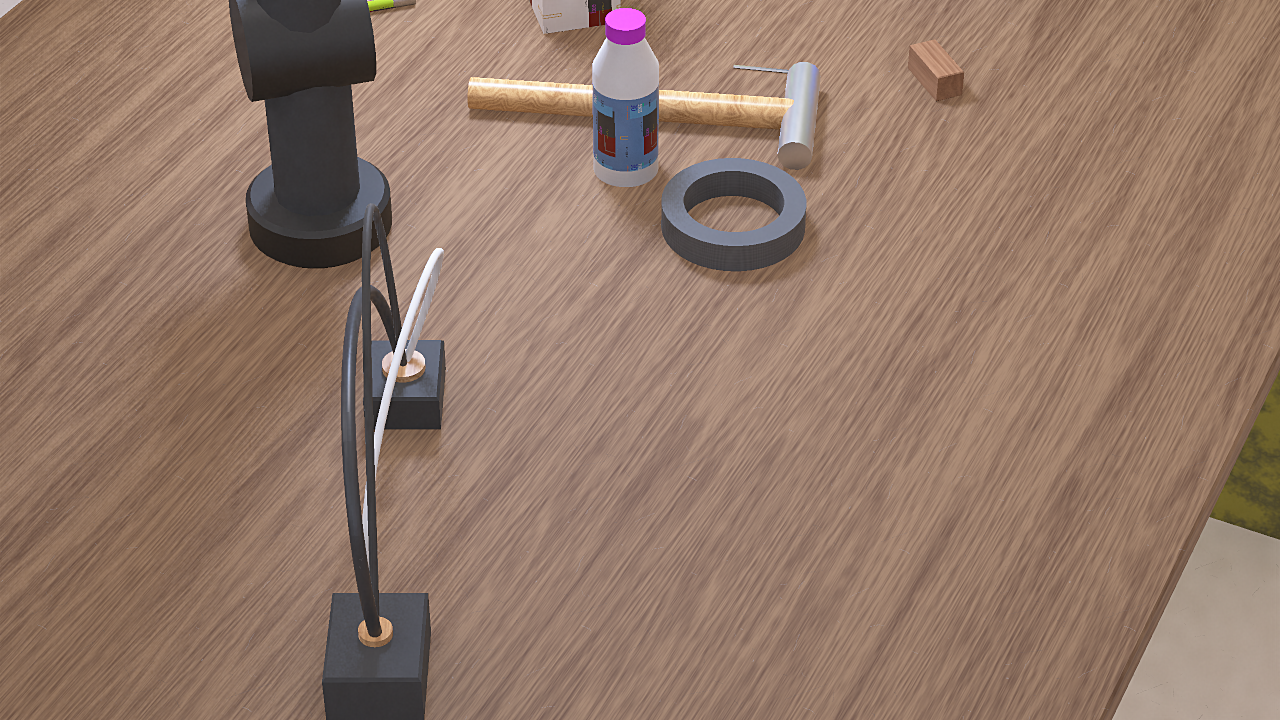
How far does the hammer located at [679, 107] lie from the point of view of this shot, in metres? The depth is 2.07m.
Measure the bottle located at [625, 103] to the spot at pixel [692, 510], straight line. (in metres) Close to 0.37m.
For the log: distance between the hammer located at [679, 107] and the block located at [935, 70], in metres? Straight line: 0.21m.
